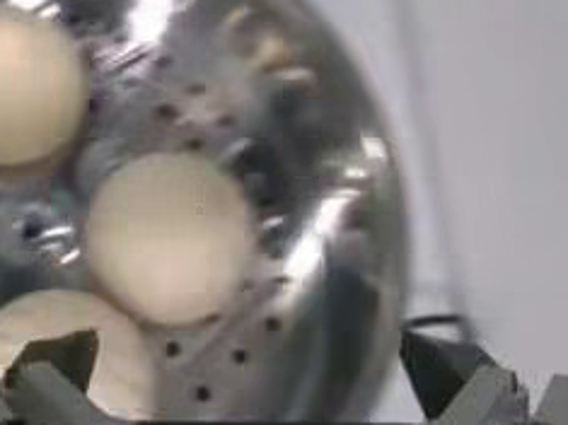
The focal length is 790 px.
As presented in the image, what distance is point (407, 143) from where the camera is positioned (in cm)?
65.9

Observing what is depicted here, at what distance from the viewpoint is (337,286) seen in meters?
0.351

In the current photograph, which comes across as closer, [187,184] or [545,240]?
[187,184]

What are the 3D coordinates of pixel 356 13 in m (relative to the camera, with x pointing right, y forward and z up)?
(0.063, 0.701, 0.177)

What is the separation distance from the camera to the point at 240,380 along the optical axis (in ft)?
1.169

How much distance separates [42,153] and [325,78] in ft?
0.433

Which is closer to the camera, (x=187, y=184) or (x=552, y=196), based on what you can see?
(x=187, y=184)

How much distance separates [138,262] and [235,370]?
7.1 cm

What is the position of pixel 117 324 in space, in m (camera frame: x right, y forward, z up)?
(-0.066, 0.309, -0.044)

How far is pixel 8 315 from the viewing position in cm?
29.6

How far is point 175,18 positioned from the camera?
38.8cm

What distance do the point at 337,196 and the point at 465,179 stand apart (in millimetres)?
271

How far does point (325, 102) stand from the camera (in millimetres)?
356

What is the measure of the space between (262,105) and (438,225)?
11.07 inches

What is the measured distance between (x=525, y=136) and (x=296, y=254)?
244 millimetres

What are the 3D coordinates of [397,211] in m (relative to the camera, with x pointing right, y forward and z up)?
(0.046, 0.335, 0.001)

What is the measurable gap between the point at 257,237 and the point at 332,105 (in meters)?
0.074

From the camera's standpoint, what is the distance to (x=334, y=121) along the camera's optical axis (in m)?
0.355

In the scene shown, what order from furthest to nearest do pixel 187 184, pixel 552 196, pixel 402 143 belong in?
pixel 402 143, pixel 552 196, pixel 187 184

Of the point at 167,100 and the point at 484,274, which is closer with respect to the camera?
the point at 167,100

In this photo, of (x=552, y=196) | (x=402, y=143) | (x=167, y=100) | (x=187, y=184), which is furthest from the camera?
(x=402, y=143)

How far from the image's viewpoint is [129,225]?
327mm

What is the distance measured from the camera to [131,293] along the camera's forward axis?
1.077 feet
